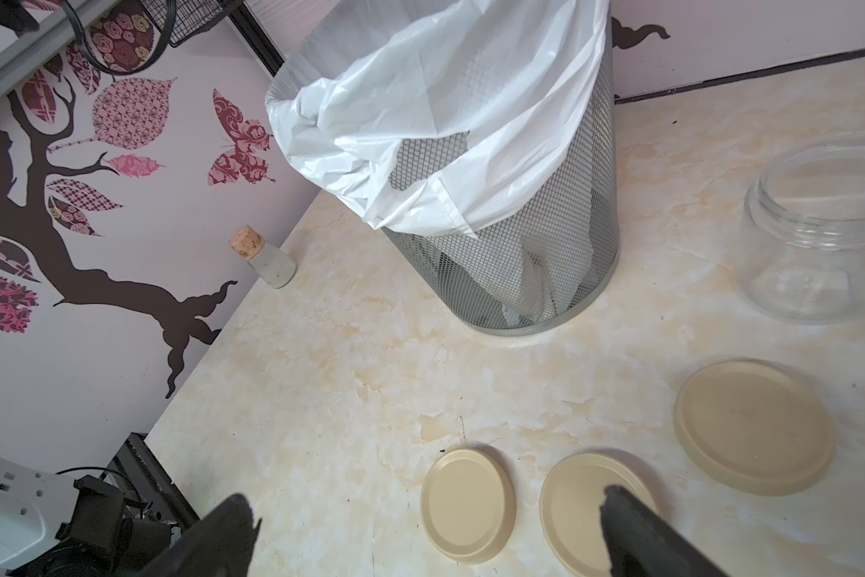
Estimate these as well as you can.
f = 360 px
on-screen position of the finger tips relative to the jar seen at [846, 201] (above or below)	below
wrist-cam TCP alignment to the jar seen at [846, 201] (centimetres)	27.5 right and 4.1 up
